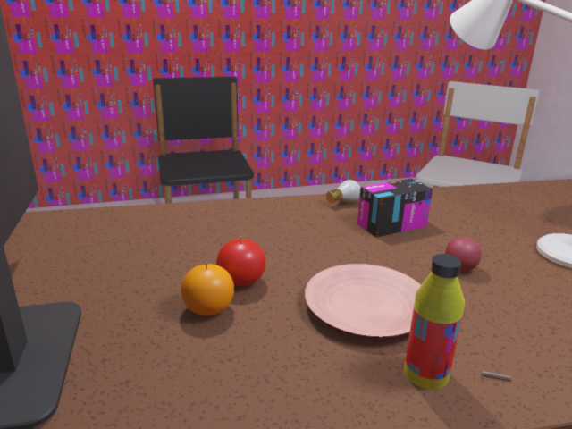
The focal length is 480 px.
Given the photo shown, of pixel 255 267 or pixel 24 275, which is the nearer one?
pixel 255 267

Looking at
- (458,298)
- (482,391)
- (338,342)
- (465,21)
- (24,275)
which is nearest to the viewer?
(458,298)

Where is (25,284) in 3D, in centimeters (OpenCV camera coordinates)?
(-39.9, 10.7, 74.2)

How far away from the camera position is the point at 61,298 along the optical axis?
712 millimetres

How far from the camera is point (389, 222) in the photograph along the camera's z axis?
2.978 feet

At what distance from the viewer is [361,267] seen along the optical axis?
0.77m

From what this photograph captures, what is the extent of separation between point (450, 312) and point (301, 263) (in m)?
0.34

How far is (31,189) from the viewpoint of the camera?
76.5cm

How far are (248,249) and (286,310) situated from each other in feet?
0.34

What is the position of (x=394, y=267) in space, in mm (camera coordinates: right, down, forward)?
(182, 89, 810)

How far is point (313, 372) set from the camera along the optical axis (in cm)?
58.2

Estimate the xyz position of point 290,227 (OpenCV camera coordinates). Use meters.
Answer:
(0.008, 0.025, 0.941)

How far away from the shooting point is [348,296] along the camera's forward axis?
0.72 metres

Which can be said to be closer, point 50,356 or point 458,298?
point 458,298

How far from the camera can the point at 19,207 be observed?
27.49 inches

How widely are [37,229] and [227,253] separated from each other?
1.406ft

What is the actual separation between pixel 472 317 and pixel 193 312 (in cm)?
39.6

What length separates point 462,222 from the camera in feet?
3.20

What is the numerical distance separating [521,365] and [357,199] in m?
0.51

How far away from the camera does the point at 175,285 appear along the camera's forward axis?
2.454ft

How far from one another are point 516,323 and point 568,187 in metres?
0.65

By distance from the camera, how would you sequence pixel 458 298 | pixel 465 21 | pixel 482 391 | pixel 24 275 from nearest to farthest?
pixel 458 298 < pixel 482 391 < pixel 24 275 < pixel 465 21
